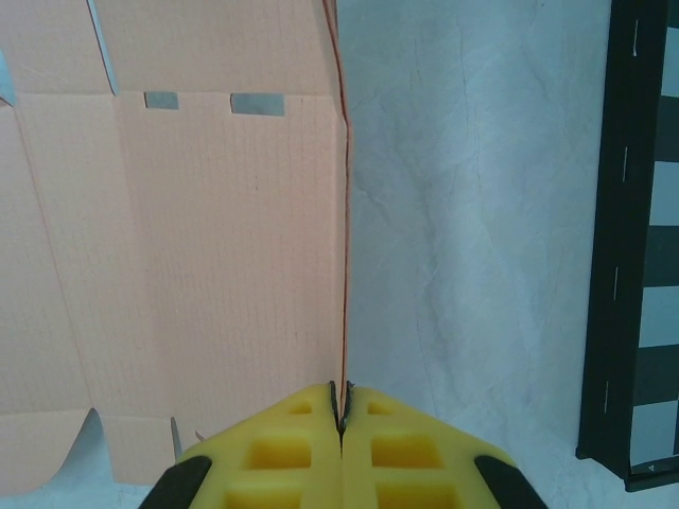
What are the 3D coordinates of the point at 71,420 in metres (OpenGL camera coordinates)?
(-0.133, -0.083, -0.209)

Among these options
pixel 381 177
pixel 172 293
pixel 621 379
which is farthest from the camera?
pixel 621 379

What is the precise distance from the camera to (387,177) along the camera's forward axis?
0.252 meters

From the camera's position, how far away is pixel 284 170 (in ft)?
0.541

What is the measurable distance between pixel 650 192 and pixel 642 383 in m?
0.124

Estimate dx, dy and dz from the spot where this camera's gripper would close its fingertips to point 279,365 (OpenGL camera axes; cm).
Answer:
(-2.6, -1.3, -9.2)

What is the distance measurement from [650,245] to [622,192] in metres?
0.039

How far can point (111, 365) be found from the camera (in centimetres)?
20.1

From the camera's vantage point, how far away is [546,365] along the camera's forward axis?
0.982 ft

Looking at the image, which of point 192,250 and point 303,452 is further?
point 192,250

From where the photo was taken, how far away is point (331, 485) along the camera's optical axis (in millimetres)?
56

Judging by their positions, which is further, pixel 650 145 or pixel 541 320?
pixel 541 320

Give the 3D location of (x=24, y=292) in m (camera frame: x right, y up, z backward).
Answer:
(-0.143, -0.017, -0.190)

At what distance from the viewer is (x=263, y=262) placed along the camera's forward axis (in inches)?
6.85

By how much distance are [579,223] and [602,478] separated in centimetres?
20.5

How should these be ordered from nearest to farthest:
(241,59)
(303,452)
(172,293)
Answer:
(303,452), (241,59), (172,293)

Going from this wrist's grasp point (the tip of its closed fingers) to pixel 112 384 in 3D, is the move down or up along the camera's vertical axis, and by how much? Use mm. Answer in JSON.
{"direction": "down", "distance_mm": 28}

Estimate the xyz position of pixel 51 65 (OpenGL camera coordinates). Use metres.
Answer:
(-0.109, 0.073, -0.159)

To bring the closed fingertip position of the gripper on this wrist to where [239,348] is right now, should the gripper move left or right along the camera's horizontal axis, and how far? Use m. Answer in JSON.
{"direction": "left", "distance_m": 0.044}

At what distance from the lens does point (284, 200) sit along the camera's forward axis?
0.550 ft

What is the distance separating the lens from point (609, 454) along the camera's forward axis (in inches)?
11.30

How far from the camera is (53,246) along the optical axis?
0.184m

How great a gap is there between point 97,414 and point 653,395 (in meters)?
0.343

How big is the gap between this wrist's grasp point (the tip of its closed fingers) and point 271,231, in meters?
0.094

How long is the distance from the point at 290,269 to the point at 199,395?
0.260 feet

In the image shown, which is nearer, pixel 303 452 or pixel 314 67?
pixel 303 452

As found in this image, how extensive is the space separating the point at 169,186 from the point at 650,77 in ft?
0.949
